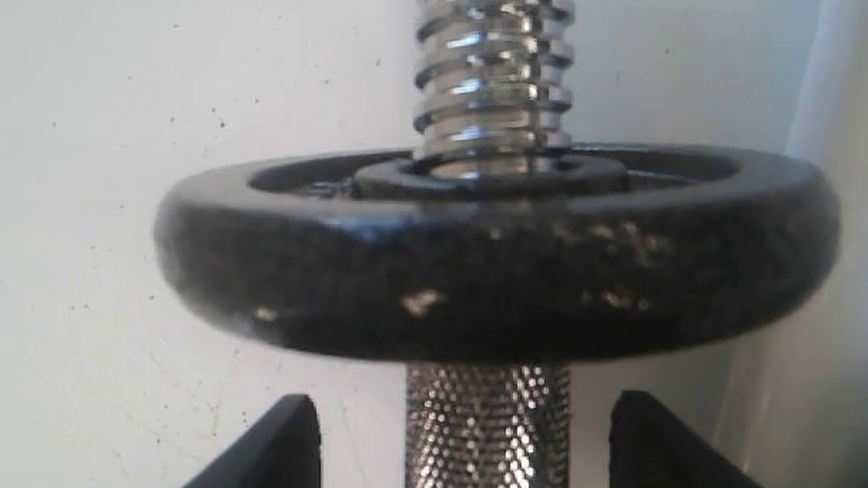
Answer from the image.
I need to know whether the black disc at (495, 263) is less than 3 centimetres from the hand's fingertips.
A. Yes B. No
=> B
